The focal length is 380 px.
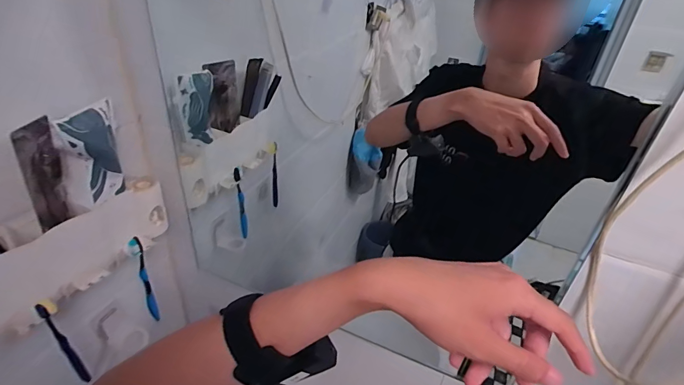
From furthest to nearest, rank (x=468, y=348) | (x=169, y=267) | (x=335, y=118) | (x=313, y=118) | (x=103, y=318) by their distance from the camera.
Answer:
1. (x=335, y=118)
2. (x=313, y=118)
3. (x=169, y=267)
4. (x=103, y=318)
5. (x=468, y=348)

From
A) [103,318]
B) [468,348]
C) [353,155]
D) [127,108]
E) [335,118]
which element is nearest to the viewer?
[468,348]

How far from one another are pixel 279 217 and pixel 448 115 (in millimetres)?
889

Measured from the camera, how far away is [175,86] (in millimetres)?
633

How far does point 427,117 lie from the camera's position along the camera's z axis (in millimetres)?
662

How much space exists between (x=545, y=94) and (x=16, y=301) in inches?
40.06

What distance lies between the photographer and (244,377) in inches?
10.89

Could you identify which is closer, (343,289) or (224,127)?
(343,289)

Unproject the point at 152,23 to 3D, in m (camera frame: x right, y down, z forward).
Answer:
(-0.262, -0.234, 0.524)

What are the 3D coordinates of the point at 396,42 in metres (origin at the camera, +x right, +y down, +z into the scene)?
(0.229, -0.634, 1.598)

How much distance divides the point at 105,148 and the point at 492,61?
2.526ft

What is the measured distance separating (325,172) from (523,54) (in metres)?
0.954

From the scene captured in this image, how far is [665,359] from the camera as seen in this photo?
0.431 metres

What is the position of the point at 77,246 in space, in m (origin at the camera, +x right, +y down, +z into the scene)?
(-0.387, 0.079, 0.553)

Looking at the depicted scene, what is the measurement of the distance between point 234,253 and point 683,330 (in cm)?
92.7

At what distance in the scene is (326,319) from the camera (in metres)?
0.267

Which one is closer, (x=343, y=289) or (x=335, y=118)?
(x=343, y=289)

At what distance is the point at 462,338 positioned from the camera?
24.4cm

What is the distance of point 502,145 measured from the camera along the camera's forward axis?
59.4 cm

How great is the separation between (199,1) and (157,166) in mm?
298

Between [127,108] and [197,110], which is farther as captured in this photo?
[197,110]

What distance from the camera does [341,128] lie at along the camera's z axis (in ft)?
5.151

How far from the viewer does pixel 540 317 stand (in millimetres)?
251
